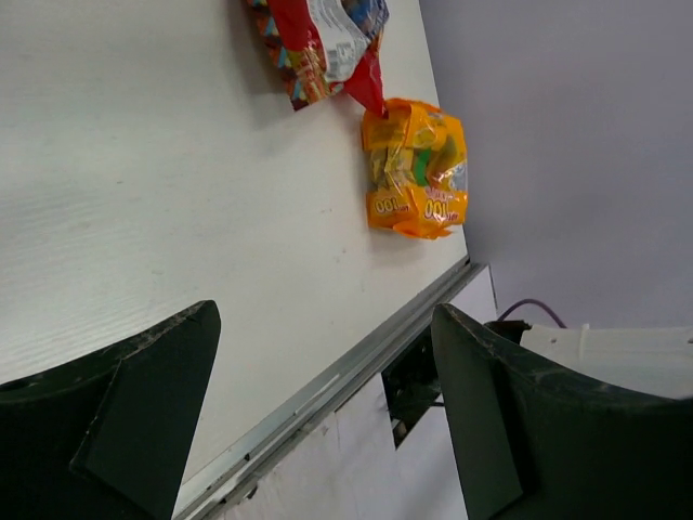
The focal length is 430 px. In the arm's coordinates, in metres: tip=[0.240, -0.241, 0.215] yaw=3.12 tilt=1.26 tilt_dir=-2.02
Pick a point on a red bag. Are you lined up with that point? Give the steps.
Red bag: at (319, 43)
Where the gripper would land if lowered vertically: (86, 320)
Gap right in the image ≈ 0.124 m
Gap up in the image ≈ 0.229 m
Image right, in the arm's axes = (cos(yaw), sin(yaw)) = (cos(3.12), sin(3.12)) = (-1.000, 0.022)
Image up, in the arm's axes = (-sin(yaw), cos(yaw)) = (-0.022, -1.000)
Move = gap right × image right + gap up × image up = 0.124 × (-1.000, 0.022) + 0.229 × (-0.022, -1.000) = (-0.129, -0.226) m
Target = tip + move = (0.240, -0.241) + (-0.129, -0.226) = (0.111, -0.467) m
Length of the move = √((-0.129)² + (-0.226)²) = 0.260 m
Lined up (within 0.02 m)? 0.260 ≥ 0.02, so no
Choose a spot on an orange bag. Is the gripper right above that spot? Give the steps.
Orange bag: at (420, 169)
Where the gripper would land if lowered vertically: (86, 320)
Gap right in the image ≈ 0.333 m
Gap up in the image ≈ 0.188 m
Image right, in the arm's axes = (cos(yaw), sin(yaw)) = (cos(3.12), sin(3.12)) = (-1.000, 0.022)
Image up, in the arm's axes = (-sin(yaw), cos(yaw)) = (-0.022, -1.000)
Move = gap right × image right + gap up × image up = 0.333 × (-1.000, 0.022) + 0.188 × (-0.022, -1.000) = (-0.337, -0.181) m
Target = tip + move = (0.240, -0.241) + (-0.337, -0.181) = (-0.097, -0.422) m
Length of the move = √((-0.337)² + (-0.181)²) = 0.383 m
Lined up (within 0.02 m)? 0.383 ≥ 0.02, so no
